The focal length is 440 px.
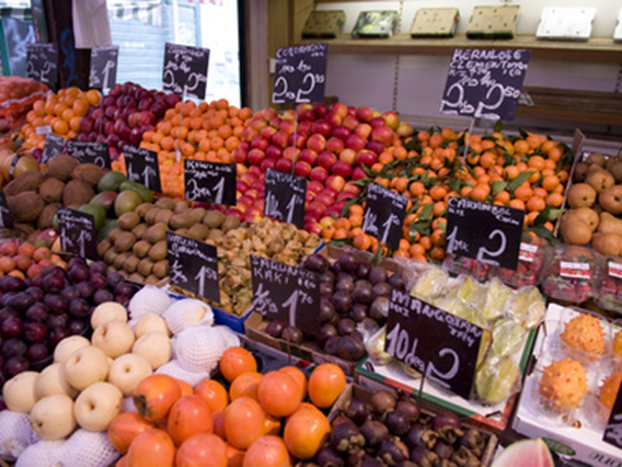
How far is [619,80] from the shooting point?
15.0 ft

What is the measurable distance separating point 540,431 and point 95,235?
204cm

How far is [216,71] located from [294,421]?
7.80 metres

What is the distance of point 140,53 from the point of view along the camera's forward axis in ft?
24.2

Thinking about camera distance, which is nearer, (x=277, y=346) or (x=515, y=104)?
(x=277, y=346)

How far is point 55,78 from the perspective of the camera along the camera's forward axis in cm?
401

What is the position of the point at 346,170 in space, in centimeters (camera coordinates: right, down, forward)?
(23, -41, 288)

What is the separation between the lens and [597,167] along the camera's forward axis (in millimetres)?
2482

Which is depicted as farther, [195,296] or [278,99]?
[278,99]

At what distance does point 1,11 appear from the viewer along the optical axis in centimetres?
565

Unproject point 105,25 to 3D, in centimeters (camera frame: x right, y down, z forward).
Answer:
(-216, -219, 470)

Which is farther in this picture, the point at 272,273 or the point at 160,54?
the point at 160,54

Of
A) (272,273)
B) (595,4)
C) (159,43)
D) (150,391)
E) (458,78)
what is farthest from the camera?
(159,43)

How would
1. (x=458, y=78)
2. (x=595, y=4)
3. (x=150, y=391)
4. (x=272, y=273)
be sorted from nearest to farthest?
(x=150, y=391)
(x=272, y=273)
(x=458, y=78)
(x=595, y=4)

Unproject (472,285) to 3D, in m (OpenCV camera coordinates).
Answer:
(0.68, 0.22, 1.85)

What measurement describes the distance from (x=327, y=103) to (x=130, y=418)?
17.6 feet

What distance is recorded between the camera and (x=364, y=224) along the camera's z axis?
2.15 m

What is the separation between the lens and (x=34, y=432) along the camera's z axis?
1439mm

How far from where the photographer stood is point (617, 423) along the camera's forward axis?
3.72ft

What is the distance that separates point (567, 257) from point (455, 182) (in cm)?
71

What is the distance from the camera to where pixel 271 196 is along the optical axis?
95.0 inches

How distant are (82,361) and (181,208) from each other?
1.23m

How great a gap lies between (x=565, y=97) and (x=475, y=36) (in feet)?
3.78
